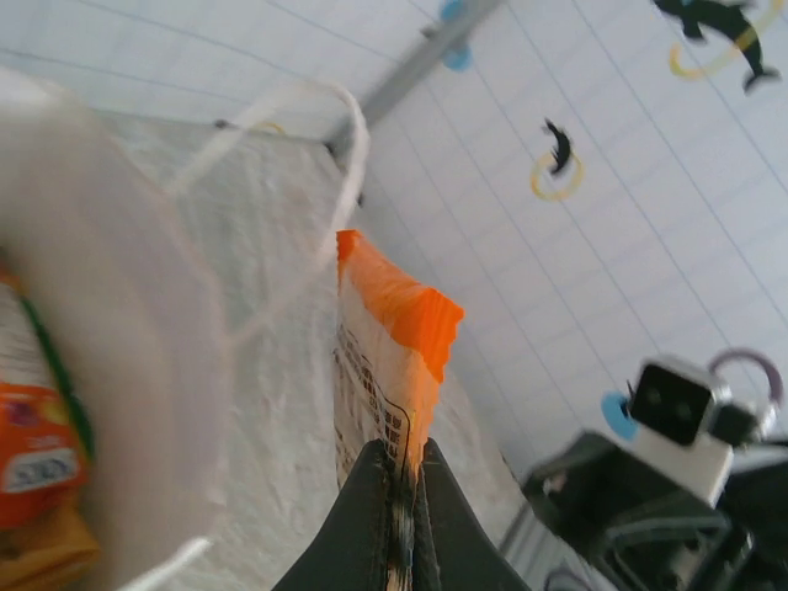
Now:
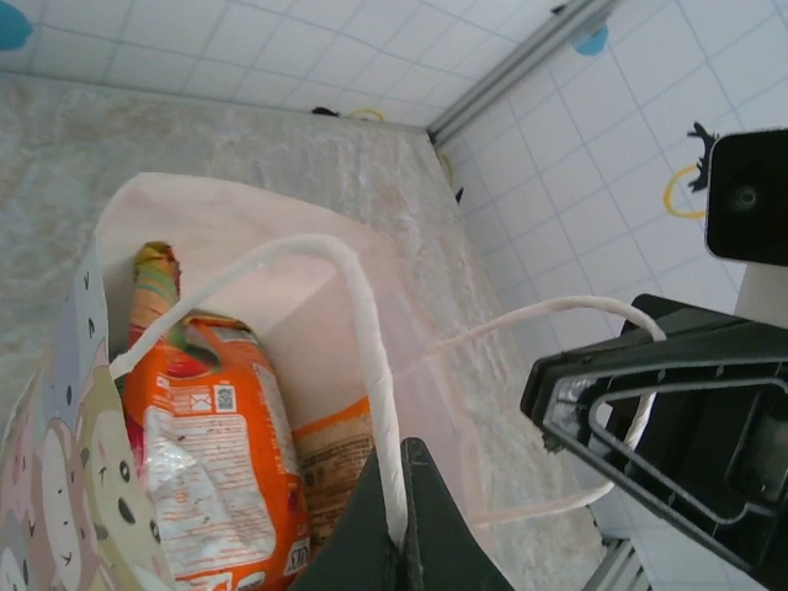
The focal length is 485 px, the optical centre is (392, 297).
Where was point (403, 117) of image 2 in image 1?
[301, 131]
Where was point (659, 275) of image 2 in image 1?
[536, 249]
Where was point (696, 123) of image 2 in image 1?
[546, 118]
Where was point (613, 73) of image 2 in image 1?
[479, 83]
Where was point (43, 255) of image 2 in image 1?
out of view
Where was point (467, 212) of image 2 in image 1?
[370, 214]
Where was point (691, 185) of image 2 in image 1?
[551, 172]
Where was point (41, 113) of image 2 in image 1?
out of view
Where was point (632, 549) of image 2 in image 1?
hidden
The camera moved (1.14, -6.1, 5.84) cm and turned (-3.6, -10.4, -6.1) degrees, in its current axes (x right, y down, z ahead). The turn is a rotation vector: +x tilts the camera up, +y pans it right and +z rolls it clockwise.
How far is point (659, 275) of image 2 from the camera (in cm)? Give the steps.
Match in image 1: (536, 249)
Lens distortion: small
Without the rotation = (536, 249) rotated by (3.6, 10.4, 6.1) degrees = (646, 235)
Shift in y = 235 - 275 = -40 px
Pixels from centre = 235 - 297 = -62 px
Depth = (focal length * move down - pixels from centre * move ahead) / shift = (485 * (-6.1) - (-62) * 5.84) / (-40) = (-2958.5 - (-362.08)) / (-40) = -2596.42 / (-40) = 64.9 cm
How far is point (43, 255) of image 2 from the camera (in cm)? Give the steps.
Match in image 1: out of view, so can't triangulate
Depth ≈ 37.5 cm
